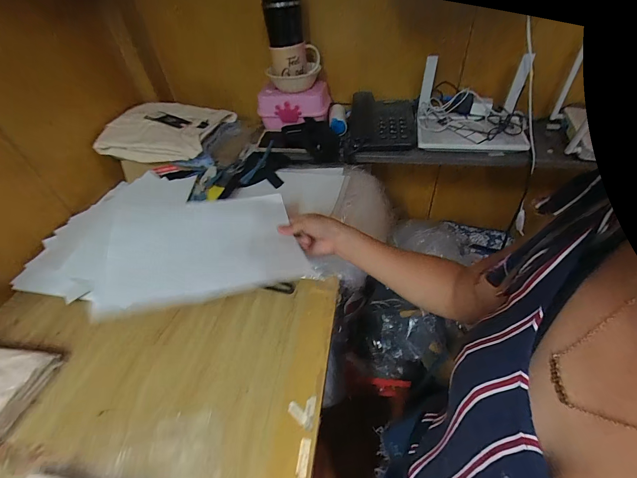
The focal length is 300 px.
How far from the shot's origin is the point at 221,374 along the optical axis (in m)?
0.42

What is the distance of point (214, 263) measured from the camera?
1.357 ft

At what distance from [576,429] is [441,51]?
2.399 ft

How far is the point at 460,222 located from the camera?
990 millimetres

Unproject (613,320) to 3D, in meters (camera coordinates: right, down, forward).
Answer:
(0.163, 0.045, 0.165)

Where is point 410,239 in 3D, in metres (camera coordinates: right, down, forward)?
(0.238, 0.002, 0.774)

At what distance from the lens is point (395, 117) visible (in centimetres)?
71.8

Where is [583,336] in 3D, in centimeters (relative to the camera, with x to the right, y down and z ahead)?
(16.0, 5.8, 18.0)

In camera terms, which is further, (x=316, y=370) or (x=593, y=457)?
(x=316, y=370)

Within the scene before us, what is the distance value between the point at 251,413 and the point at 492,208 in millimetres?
884

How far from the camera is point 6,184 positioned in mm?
582

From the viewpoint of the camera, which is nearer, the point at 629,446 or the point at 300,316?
the point at 629,446

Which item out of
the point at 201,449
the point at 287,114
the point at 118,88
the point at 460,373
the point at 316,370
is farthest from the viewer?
the point at 118,88

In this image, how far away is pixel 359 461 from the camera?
102.0 centimetres

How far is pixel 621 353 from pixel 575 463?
0.06 meters

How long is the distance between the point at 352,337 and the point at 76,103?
1081 mm

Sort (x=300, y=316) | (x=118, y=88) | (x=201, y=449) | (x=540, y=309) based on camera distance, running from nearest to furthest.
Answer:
(x=540, y=309)
(x=201, y=449)
(x=300, y=316)
(x=118, y=88)

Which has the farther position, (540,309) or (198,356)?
(198,356)

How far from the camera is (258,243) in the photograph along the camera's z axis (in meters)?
0.45

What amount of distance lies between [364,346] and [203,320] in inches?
19.69

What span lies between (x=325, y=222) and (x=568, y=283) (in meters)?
0.30

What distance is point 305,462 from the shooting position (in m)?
0.35

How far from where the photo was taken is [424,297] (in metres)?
0.42
